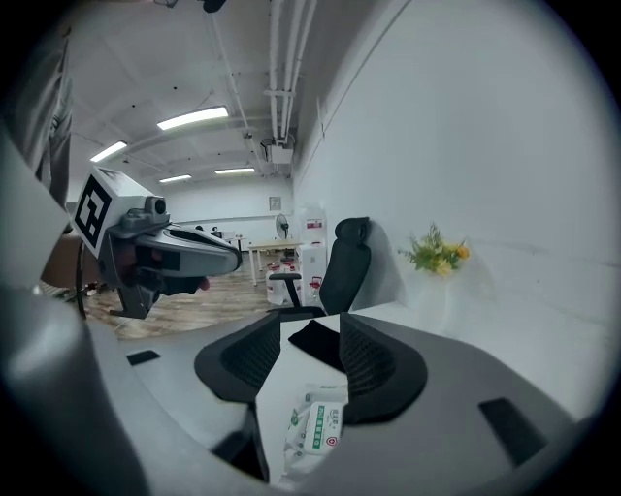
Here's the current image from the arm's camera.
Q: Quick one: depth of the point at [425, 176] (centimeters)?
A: 41.7 cm
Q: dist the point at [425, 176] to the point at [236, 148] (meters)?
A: 4.802 m
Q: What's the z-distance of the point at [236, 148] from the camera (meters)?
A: 3.550 m
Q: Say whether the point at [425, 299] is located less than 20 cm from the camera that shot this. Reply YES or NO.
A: NO
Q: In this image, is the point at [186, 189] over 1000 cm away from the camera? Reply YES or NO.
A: NO
